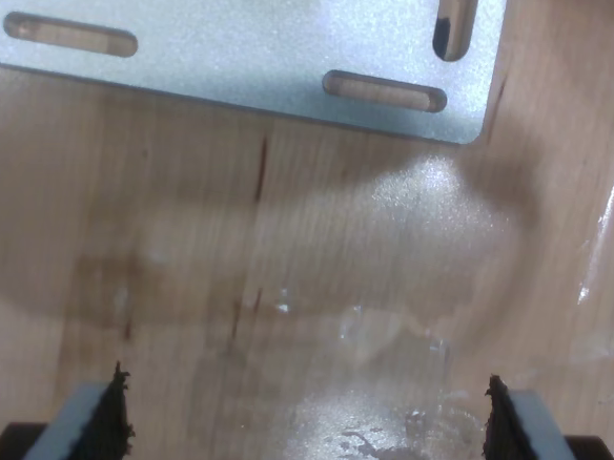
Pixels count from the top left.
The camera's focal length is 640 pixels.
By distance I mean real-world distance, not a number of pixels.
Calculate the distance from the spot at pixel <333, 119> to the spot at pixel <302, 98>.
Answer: 9 millimetres
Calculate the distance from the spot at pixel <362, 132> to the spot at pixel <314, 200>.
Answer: 21 millimetres
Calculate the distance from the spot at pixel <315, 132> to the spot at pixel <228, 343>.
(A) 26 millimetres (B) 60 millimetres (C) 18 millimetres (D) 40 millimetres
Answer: B
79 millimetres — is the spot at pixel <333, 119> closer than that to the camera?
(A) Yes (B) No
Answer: B
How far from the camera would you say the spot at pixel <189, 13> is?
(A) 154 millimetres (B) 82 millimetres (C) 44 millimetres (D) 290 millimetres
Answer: A
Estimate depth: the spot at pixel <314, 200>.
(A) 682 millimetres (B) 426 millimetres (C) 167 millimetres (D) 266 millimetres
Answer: C
